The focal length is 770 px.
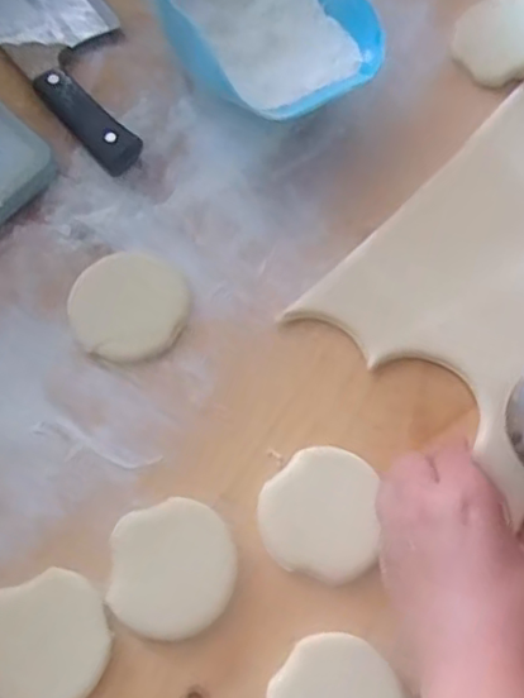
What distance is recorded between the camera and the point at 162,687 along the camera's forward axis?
0.406m

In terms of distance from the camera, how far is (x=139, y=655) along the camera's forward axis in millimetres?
410

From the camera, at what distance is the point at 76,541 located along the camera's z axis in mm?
431

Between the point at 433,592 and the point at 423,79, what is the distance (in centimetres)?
38.0

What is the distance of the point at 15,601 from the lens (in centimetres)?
40.8

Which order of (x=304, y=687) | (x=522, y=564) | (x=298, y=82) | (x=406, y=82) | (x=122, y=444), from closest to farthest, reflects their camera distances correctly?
(x=522, y=564), (x=304, y=687), (x=122, y=444), (x=298, y=82), (x=406, y=82)

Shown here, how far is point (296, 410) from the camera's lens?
471mm

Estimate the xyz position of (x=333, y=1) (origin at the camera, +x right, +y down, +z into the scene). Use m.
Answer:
(0.049, -0.239, 0.525)

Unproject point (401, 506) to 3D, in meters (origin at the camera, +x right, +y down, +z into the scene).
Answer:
(0.071, 0.080, 0.395)

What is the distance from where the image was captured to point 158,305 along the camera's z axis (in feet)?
1.590

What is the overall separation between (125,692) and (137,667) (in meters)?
0.013

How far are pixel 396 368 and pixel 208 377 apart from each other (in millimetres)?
116

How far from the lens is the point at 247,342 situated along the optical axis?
48.4cm

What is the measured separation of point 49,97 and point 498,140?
310 millimetres

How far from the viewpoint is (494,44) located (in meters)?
0.566

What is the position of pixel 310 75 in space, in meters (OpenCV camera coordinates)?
(0.032, -0.183, 0.512)

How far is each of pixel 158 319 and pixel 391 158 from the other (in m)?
0.202

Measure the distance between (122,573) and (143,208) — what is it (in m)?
0.237

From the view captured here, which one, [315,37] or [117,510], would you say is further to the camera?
[315,37]

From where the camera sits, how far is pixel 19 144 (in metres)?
0.504

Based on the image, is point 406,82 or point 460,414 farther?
point 406,82

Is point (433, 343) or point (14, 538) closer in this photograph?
point (14, 538)

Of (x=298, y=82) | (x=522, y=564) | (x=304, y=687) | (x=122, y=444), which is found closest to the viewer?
(x=522, y=564)
